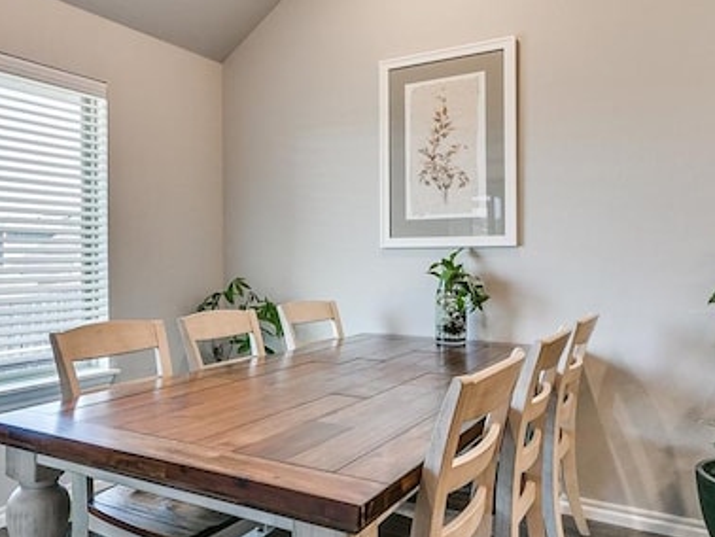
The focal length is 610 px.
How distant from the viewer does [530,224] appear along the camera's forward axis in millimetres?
2924

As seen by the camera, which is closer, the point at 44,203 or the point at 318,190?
the point at 44,203

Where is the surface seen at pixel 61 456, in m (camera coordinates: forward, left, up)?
(1.28, 0.65, -0.41)

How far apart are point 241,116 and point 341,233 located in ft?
3.39

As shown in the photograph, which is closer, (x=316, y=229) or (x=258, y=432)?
(x=258, y=432)

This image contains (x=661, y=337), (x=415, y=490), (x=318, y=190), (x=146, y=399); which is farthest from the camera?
(x=318, y=190)

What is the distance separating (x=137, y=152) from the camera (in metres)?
3.18

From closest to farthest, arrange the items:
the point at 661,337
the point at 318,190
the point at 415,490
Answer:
the point at 415,490 → the point at 661,337 → the point at 318,190

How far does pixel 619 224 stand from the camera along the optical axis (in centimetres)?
275

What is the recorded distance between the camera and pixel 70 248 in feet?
9.41

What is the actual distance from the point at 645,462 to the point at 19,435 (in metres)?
2.47

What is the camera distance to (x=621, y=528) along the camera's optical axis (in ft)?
8.93

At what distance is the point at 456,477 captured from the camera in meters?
1.18

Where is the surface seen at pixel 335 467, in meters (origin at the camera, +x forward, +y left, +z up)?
(1.14, 0.04, -0.37)

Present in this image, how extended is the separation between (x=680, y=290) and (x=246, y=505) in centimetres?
222

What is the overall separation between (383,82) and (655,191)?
142cm

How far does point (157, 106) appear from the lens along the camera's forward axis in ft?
10.9

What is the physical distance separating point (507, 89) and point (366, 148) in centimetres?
80

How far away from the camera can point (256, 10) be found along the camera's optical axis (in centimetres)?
351

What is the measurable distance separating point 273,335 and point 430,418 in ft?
7.29

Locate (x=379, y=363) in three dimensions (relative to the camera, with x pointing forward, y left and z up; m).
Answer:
(2.27, -0.07, -0.35)

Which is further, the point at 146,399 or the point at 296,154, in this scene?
the point at 296,154

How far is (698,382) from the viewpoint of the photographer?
2.63 meters
